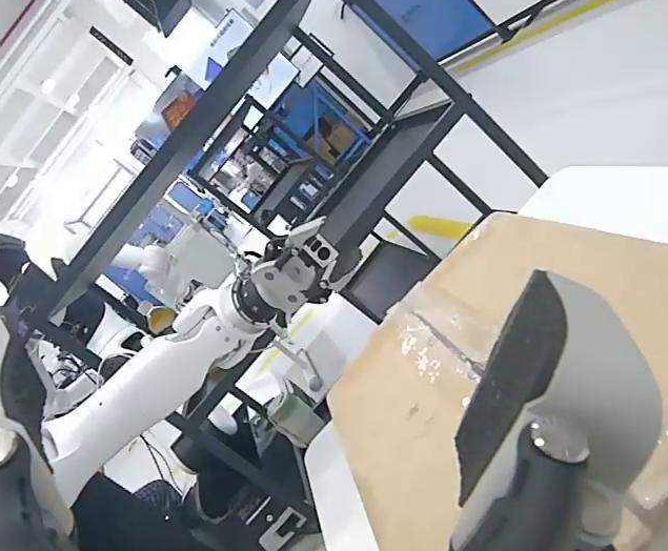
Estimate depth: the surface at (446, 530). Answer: Roughly 28.3 centimeters.
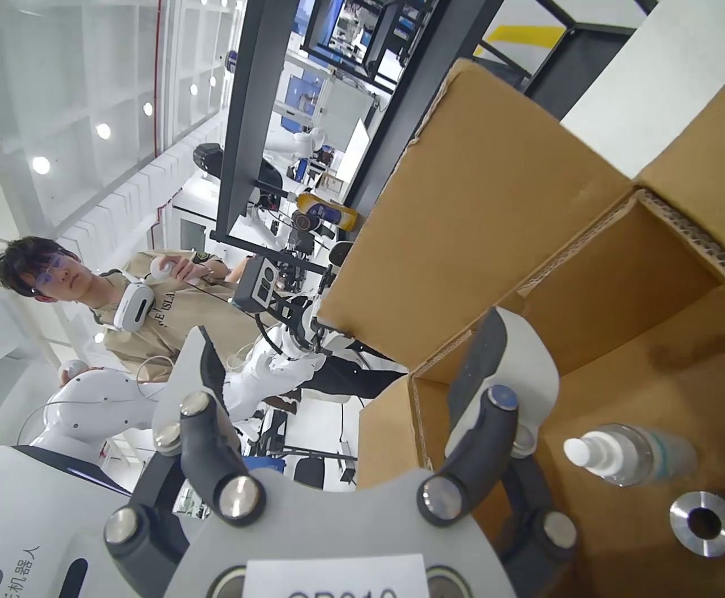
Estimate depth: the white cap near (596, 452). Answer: Roughly 15.3 centimeters.
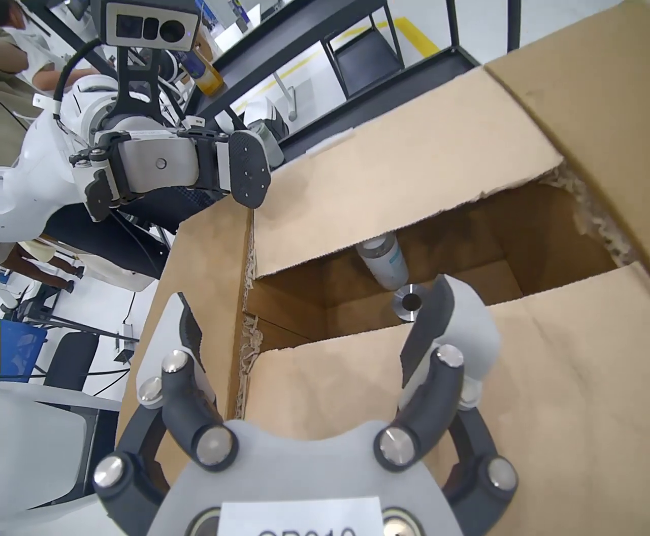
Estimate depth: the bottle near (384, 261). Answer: Roughly 23.3 centimeters.
